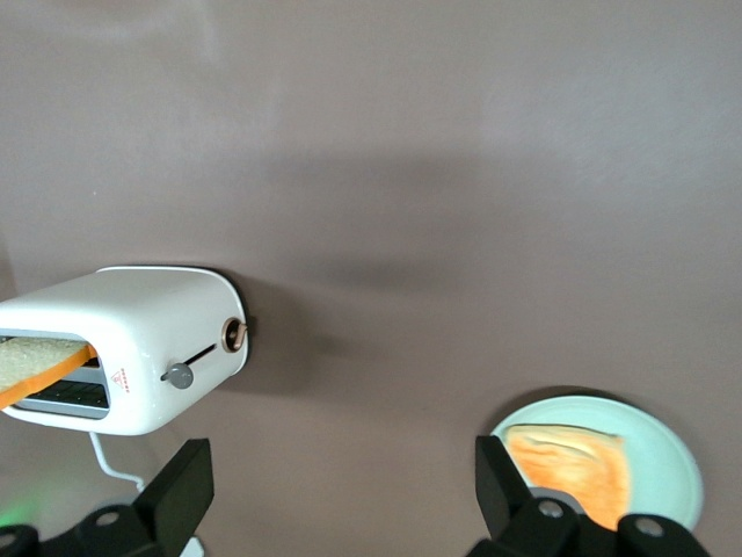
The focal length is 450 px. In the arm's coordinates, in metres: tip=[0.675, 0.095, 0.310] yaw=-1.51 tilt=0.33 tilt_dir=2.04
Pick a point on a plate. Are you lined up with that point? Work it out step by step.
Plate: at (673, 458)
Where the gripper would land: (461, 254)
Error right in the image ≈ 0.205 m
Error up in the image ≈ -0.189 m
Image right, in the arm's axes = (cos(yaw), sin(yaw)) = (cos(-1.51), sin(-1.51)) = (0.061, -0.998)
Image up, in the arm's axes = (-sin(yaw), cos(yaw)) = (0.998, 0.061)
Move = error right × image right + error up × image up = 0.205 × (0.061, -0.998) + (-0.189) × (0.998, 0.061) = (-0.176, -0.216) m
Target = tip + move = (0.675, 0.095) + (-0.176, -0.216) = (0.499, -0.121) m
Distance to move = √((-0.176)² + (-0.216)²) = 0.279 m
Lined up (within 0.02 m)? 0.279 ≥ 0.02, so no
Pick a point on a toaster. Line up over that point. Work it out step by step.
Toaster: at (140, 326)
Where the gripper would land: (461, 254)
Error right in the image ≈ -0.262 m
Error up in the image ≈ -0.044 m
Image right, in the arm's axes = (cos(yaw), sin(yaw)) = (cos(-1.51), sin(-1.51)) = (0.061, -0.998)
Image up, in the arm's axes = (-sin(yaw), cos(yaw)) = (0.998, 0.061)
Move = error right × image right + error up × image up = -0.262 × (0.061, -0.998) + (-0.044) × (0.998, 0.061) = (-0.060, 0.259) m
Target = tip + move = (0.675, 0.095) + (-0.060, 0.259) = (0.615, 0.354) m
Distance to move = √((-0.060)² + 0.259²) = 0.266 m
Lined up already (within 0.02 m)? 0.266 ≥ 0.02, so no
